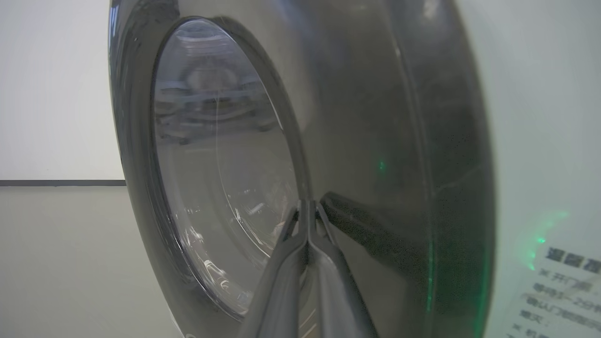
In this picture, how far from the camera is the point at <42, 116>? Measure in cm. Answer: 92.4 centimeters
